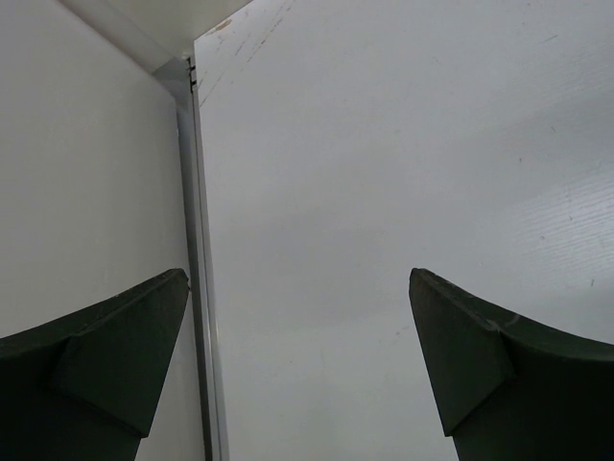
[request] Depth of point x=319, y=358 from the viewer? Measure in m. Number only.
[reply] 0.352
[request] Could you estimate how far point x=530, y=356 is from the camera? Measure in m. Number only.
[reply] 0.068
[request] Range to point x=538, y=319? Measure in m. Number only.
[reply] 0.278
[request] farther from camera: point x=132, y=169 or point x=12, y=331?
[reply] point x=132, y=169
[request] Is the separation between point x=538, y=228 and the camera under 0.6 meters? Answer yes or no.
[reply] yes
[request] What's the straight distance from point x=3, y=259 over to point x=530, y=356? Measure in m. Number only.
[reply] 0.393
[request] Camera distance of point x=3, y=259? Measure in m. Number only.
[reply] 0.319
